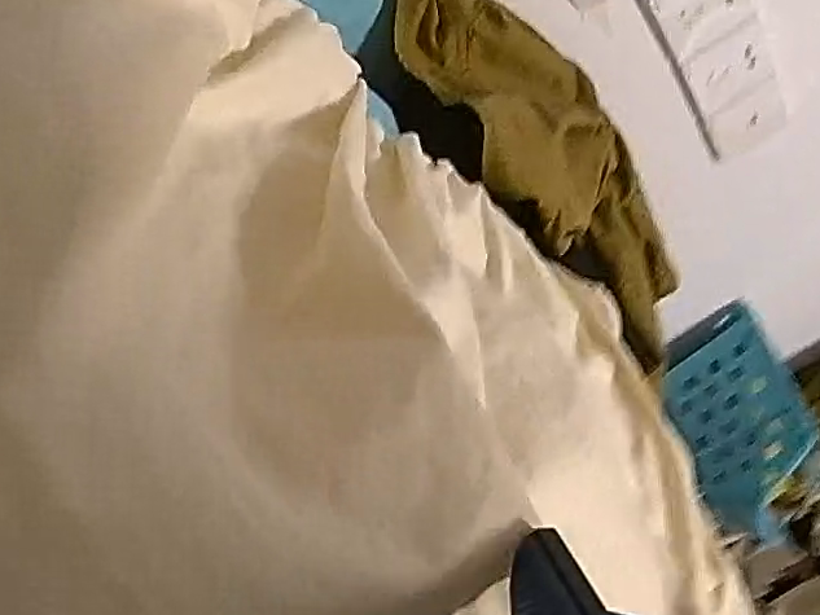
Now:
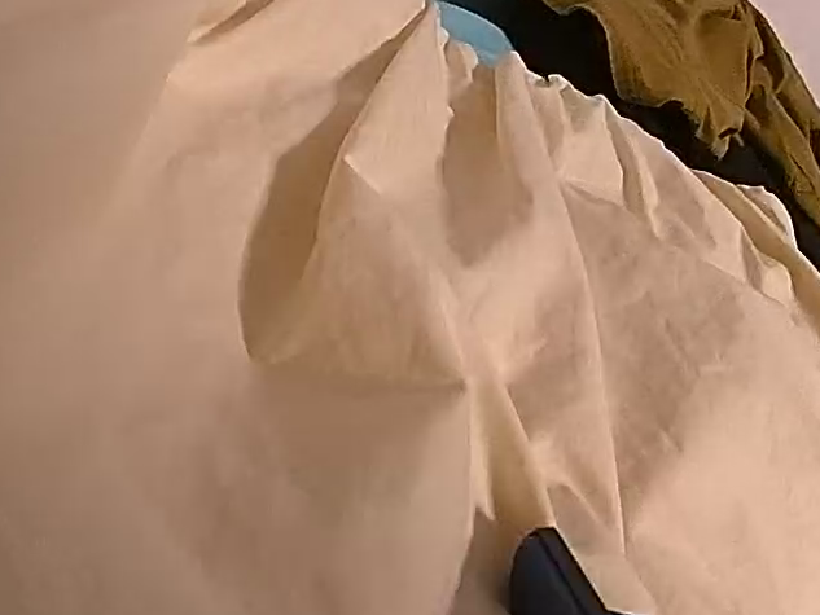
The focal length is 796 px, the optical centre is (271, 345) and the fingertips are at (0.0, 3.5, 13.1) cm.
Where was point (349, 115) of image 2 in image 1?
[313, 162]
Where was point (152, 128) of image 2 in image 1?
[178, 144]
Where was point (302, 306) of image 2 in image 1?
[298, 303]
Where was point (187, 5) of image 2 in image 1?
[206, 50]
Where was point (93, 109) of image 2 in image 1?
[146, 117]
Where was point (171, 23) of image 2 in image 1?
[195, 62]
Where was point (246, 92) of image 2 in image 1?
[236, 128]
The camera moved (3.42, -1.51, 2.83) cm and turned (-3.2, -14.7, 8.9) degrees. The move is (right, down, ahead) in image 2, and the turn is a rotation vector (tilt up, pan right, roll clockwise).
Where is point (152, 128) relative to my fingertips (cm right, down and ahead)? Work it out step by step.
In image 1: (178, 144)
Lens distortion: small
With the camera's turn undone = (178, 144) rotated by (3.2, 14.7, -8.9) degrees = (349, 98)
Disparity in x = 349 - 152 = 197 px
Pixels from centre = 349 - 271 = 78 px
Depth = (focal length · move right - pixels from centre · move ahead) / disparity = (796 · 3.42 - 78 · 2.83) / 197 = (2722.32 - 220.74) / 197 = 2501.58 / 197 = 12.7 cm
Right of the camera ≈ -2.0 cm
Down from the camera ≈ -3.6 cm
Offset = (right, down, depth) - fingertips = (-2.0, -3.6, 12.7) - (0.0, 3.5, 13.1) = (-2.0, -7.1, -0.4) cm
Between the fingers? no
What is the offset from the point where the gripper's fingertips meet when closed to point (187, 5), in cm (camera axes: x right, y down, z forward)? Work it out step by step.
In image 1: (206, 50)
Lens distortion: noticeable, but triangulation still works here
With the camera's turn undone = (206, 50) rotated by (3.2, 14.7, -8.9) degrees = (362, -5)
Disparity in x = 362 - 187 = 175 px
Pixels from centre = 362 - 271 = 91 px
Depth = (focal length · move right - pixels from centre · move ahead) / disparity = (796 · 3.42 - 91 · 2.83) / 175 = (2722.32 - 257.53) / 175 = 2464.79 / 175 = 14.1 cm
Right of the camera ≈ -1.6 cm
Down from the camera ≈ -6.5 cm
Offset = (right, down, depth) - fingertips = (-1.6, -6.5, 14.1) - (0.0, 3.5, 13.1) = (-1.6, -10.0, 1.0) cm
Between the fingers? no
